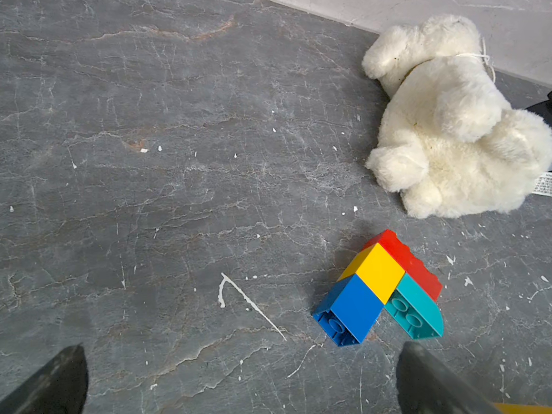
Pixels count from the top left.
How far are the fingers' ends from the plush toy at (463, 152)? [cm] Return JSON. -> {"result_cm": 31.2}
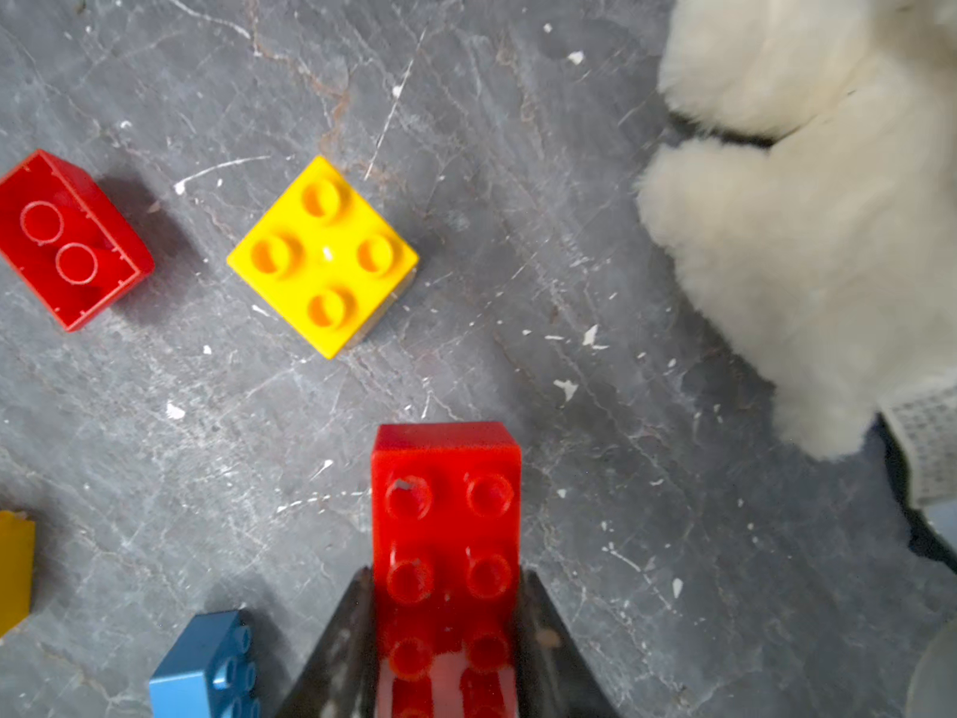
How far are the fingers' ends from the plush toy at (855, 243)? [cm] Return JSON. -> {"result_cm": 14.2}
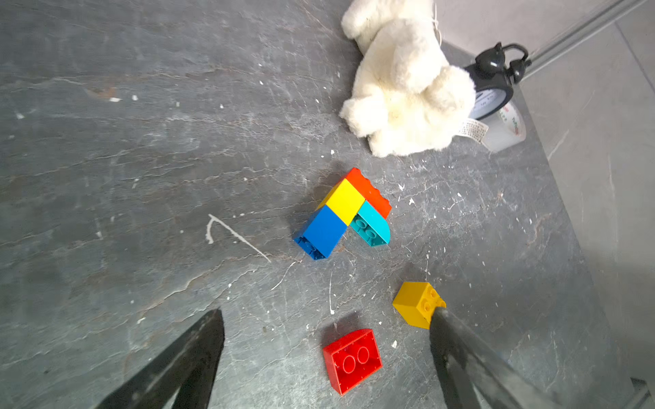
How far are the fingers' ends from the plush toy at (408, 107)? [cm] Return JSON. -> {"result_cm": 26.1}
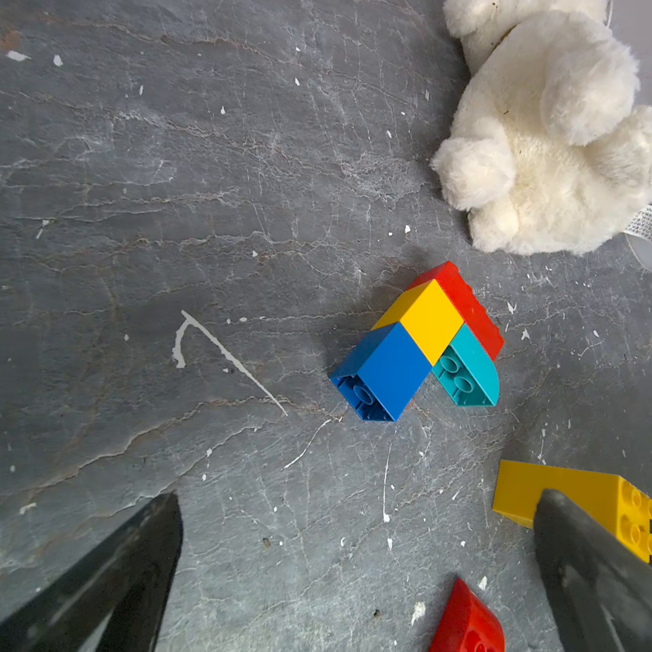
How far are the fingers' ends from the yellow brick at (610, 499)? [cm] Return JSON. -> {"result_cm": 16.9}
